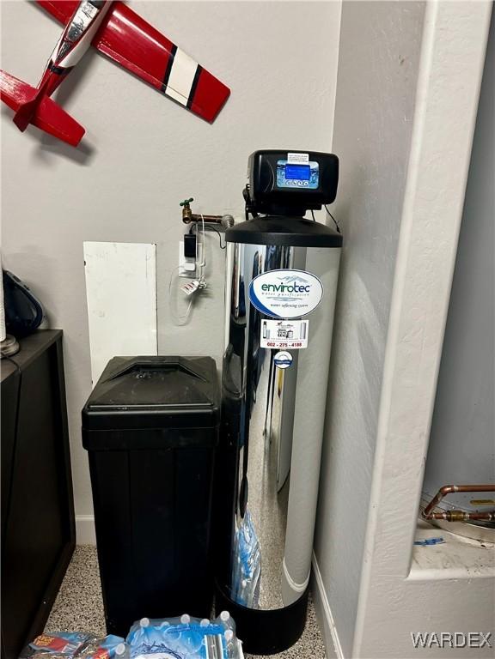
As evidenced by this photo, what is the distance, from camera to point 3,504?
3.35 feet

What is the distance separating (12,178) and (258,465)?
115cm

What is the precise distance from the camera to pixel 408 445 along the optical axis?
2.97ft

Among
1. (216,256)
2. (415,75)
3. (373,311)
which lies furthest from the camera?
(216,256)

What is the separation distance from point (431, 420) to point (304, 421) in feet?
1.03

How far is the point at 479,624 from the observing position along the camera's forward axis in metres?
1.04

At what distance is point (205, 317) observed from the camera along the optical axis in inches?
56.6

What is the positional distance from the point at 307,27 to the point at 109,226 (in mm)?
871

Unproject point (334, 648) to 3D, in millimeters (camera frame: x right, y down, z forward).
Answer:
(243, 889, 1149)

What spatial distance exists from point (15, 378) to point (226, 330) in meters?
0.55

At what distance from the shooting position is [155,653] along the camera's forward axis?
105 cm

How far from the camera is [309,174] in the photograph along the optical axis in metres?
0.97

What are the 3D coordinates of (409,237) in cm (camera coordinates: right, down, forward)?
(32, -18, 81)

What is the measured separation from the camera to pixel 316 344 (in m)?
1.06

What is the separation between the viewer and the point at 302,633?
1.27 metres

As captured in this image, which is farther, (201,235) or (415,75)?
(201,235)

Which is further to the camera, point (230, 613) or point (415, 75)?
point (230, 613)

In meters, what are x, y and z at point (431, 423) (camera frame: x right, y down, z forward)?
(0.47, 0.24, 1.04)

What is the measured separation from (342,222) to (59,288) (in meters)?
0.94

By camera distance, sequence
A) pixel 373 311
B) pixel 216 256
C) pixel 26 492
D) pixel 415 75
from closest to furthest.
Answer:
1. pixel 415 75
2. pixel 373 311
3. pixel 26 492
4. pixel 216 256

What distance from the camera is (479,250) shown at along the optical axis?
926 millimetres

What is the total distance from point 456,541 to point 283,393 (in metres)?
0.60
